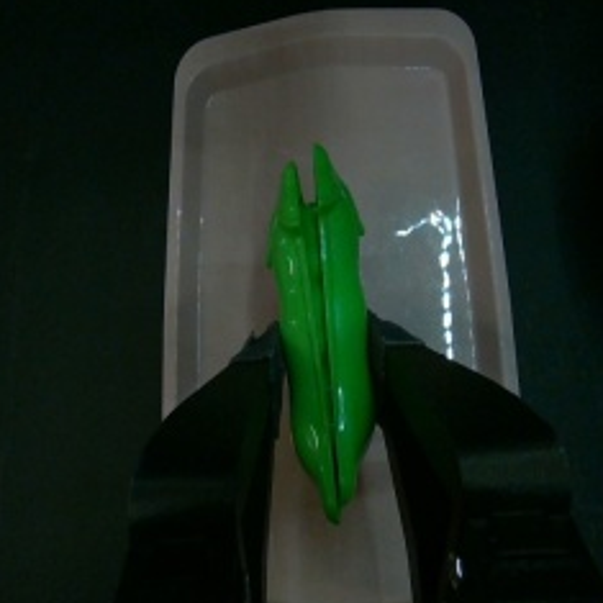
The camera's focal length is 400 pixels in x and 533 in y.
Q: How much distance separates the camera from the salmon-coloured board at (219, 147) in inches?
A: approx. 7.3in
Q: From this vantage point, how far off is the surface at (370, 85) in inches?
A: approx. 7.0in
Q: Depth of the surface at (1, 422) from the viewer in inches?
A: approx. 7.2in
